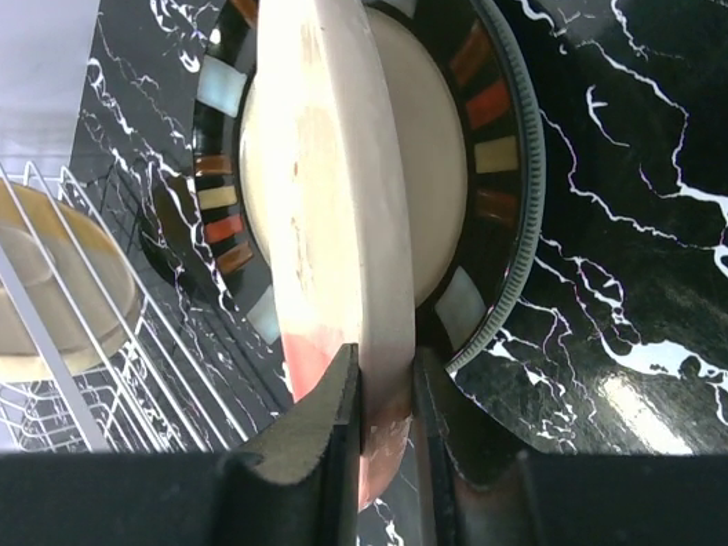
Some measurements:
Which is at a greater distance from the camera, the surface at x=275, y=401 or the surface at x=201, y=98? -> The surface at x=275, y=401.
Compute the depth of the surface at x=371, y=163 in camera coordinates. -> About 126 millimeters.
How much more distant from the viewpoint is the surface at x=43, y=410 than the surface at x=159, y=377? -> About 303 millimeters.
